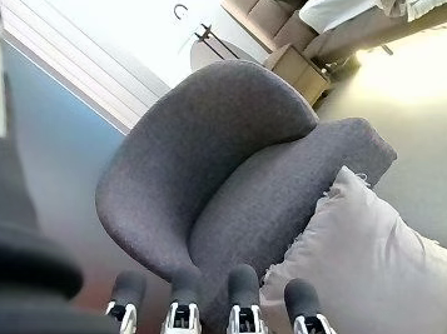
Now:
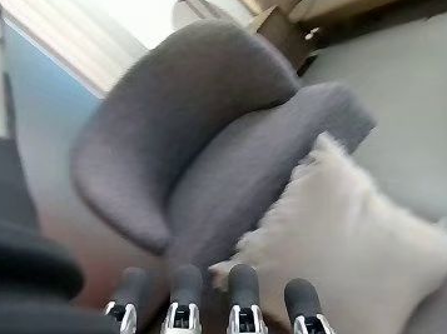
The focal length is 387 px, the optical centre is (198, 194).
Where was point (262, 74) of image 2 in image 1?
[281, 109]
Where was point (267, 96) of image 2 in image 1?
[286, 131]
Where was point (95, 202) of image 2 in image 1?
[121, 235]
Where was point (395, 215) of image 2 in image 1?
[423, 247]
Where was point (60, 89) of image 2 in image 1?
[87, 127]
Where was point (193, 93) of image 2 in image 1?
[214, 128]
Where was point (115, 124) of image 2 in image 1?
[139, 159]
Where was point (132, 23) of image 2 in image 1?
[152, 63]
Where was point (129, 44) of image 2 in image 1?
[150, 83]
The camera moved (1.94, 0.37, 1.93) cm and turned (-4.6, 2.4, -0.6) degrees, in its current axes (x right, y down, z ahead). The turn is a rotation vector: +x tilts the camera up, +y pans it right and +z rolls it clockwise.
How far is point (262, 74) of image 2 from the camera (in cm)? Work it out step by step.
In image 1: (281, 109)
Lens distortion: small
Without the rotation = (281, 109) rotated by (4.6, -2.4, 0.6) degrees = (267, 77)
Shift in x = 267 - 262 = 5 px, too small to triangulate
Estimated depth ≈ 110.4 cm
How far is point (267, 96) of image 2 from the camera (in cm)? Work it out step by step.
In image 1: (286, 131)
Lens distortion: small
Without the rotation = (286, 131) rotated by (4.6, -2.4, 0.6) degrees = (271, 100)
Shift in x = 271 - 267 = 4 px, too small to triangulate
Estimated depth ≈ 115.6 cm
